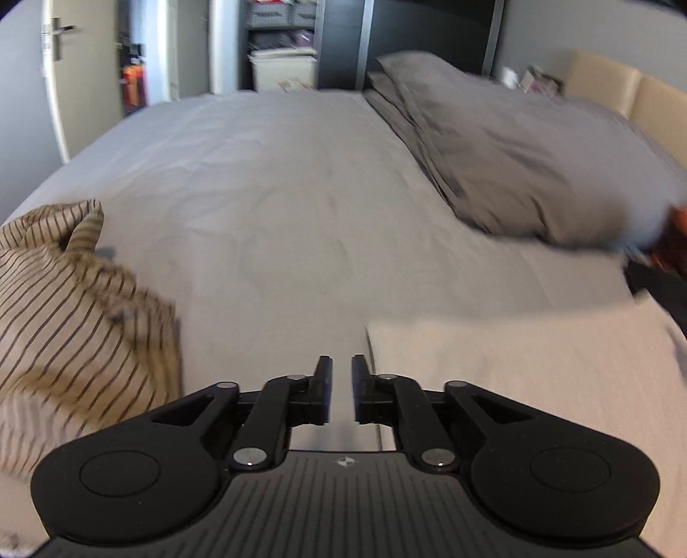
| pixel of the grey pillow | (506, 159) |
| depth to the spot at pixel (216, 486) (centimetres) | 4.8 |
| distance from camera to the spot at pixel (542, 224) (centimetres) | 44.2 |
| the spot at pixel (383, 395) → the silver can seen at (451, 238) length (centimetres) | No silver can visible |
